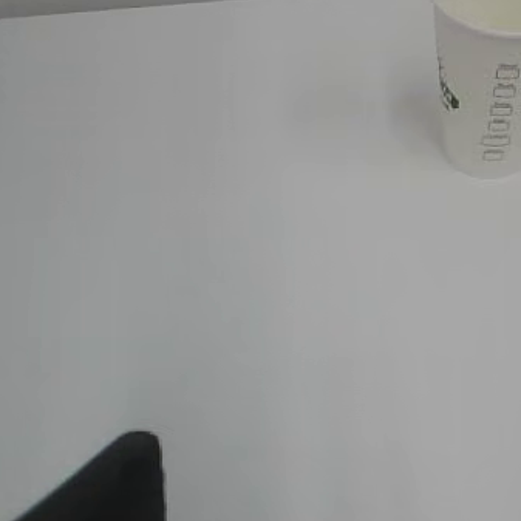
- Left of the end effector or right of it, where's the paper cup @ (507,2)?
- The paper cup @ (507,2)? right.
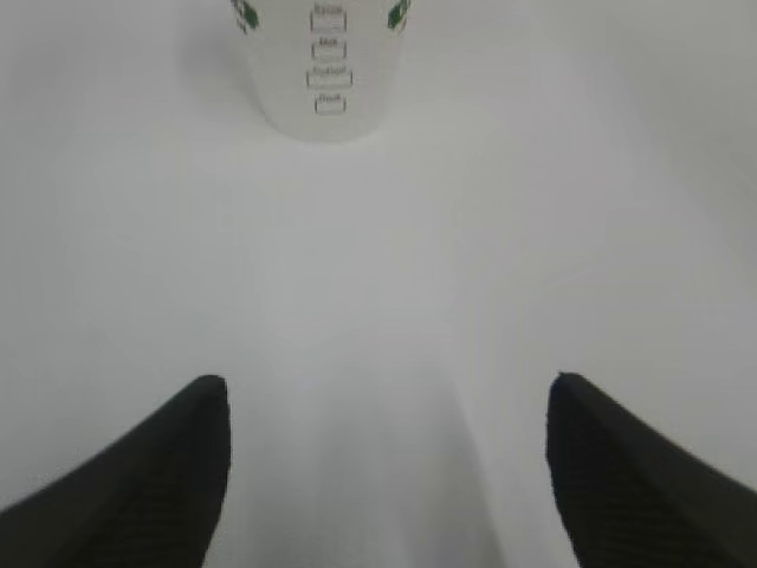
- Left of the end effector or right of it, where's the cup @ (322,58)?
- The cup @ (322,58)? left.
